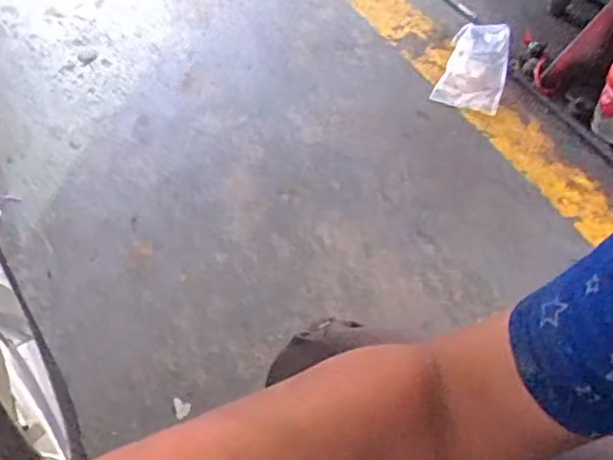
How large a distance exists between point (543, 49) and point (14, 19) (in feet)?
3.59

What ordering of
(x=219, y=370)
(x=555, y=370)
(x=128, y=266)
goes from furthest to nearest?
(x=128, y=266)
(x=219, y=370)
(x=555, y=370)

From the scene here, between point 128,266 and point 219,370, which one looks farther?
point 128,266

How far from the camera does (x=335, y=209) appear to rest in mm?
1084

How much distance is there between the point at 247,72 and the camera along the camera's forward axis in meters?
1.28

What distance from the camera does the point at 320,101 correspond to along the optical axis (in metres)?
1.22

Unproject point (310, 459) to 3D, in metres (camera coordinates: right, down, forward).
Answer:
(0.002, 0.111, 0.313)

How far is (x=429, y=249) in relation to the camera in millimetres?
1023

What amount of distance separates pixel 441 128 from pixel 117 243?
61.3cm

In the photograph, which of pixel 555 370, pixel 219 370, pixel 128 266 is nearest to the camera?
pixel 555 370

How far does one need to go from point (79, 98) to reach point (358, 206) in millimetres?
569

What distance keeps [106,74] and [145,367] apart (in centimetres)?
62.7

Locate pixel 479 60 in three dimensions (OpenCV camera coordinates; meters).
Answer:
(0.341, -0.335, 1.280)

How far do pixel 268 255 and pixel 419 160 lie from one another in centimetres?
33.7

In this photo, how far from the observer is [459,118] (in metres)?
1.20

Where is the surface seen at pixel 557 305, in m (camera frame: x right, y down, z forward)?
(0.116, 0.035, 0.298)

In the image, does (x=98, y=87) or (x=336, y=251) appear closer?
(x=336, y=251)

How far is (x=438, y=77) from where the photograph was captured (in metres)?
1.28

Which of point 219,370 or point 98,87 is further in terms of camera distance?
point 98,87

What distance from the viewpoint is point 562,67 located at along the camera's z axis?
1201mm

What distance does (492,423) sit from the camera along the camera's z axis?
0.33m

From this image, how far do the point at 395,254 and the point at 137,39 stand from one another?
702 mm

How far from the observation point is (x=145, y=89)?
121.9 centimetres
